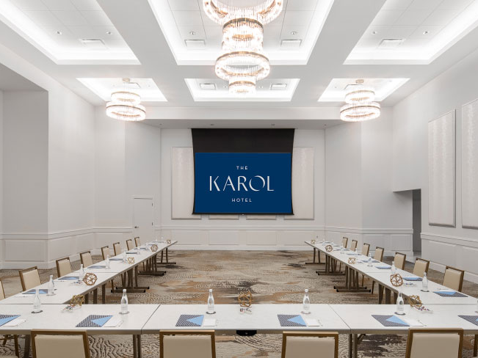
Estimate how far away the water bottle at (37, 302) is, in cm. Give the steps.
Endpoints: (37, 288), (37, 313)
Physical size ≈ 25.2 cm
Apparent size = 313 − 288 = 25 px
Focal length ≈ 380 px
Depth = focal length × physical size ÷ apparent size = 380 × 25.2 ÷ 25 = 383.0 cm
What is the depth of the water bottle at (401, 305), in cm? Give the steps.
Endpoints: (398, 293), (400, 315)
Physical size ≈ 22.2 cm
Apparent size = √((400 − 398)² + (315 − 293)²) = 22 px
Depth = focal length × physical size ÷ apparent size = 380 × 22.2 ÷ 22 = 383.5 cm
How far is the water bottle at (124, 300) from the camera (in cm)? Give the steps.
Endpoints: (123, 289), (124, 314)
Physical size ≈ 24.7 cm
Apparent size = √((124 − 123)² + (314 − 289)²) = 25 px
Depth = focal length × physical size ÷ apparent size = 380 × 24.7 ÷ 25 = 375.4 cm
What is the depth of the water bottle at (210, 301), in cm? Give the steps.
Endpoints: (210, 288), (210, 314)
Physical size ≈ 25.3 cm
Apparent size = 314 − 288 = 26 px
Depth = focal length × physical size ÷ apparent size = 380 × 25.3 ÷ 26 = 369.8 cm
